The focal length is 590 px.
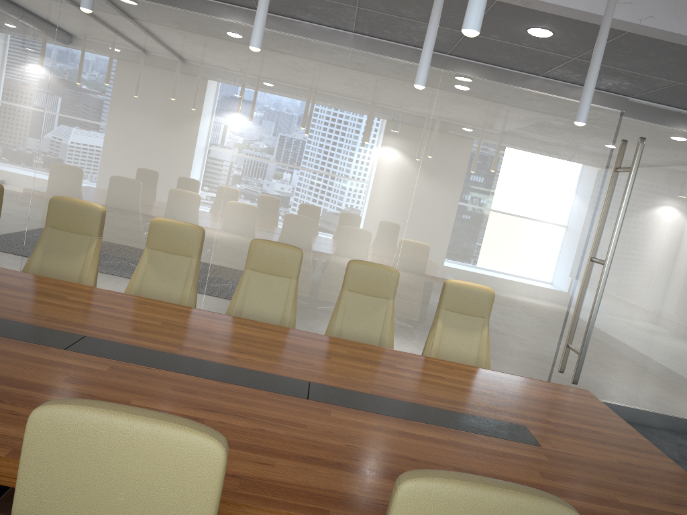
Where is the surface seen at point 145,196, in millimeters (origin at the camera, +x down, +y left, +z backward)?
(-659, 2129, -6388)

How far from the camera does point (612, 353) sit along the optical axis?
6.74 metres

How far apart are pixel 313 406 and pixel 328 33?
447 centimetres

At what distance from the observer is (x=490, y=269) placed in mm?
6559

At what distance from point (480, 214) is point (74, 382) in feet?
15.8

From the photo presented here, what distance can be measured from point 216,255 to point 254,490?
15.2 ft

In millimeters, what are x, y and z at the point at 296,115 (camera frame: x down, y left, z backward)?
(-1510, 501, -6302)

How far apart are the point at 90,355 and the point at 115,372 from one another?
0.78 feet

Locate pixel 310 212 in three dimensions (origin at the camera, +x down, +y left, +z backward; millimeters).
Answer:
(-483, 352, -6441)

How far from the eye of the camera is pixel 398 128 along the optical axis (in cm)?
634

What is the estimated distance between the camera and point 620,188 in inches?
256

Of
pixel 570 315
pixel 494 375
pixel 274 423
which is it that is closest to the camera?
pixel 274 423

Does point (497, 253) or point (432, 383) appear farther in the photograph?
point (497, 253)

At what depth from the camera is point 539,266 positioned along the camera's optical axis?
656 cm

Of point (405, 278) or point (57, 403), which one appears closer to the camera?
point (57, 403)

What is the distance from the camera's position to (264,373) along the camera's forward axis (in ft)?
10.5

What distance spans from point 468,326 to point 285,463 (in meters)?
2.87

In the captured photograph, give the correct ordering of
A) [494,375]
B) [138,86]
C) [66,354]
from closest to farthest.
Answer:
[66,354] → [494,375] → [138,86]

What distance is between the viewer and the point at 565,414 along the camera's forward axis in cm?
364

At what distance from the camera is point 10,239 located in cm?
642

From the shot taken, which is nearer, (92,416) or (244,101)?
(92,416)

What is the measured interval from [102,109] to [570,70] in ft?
15.6

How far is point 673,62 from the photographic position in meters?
4.84
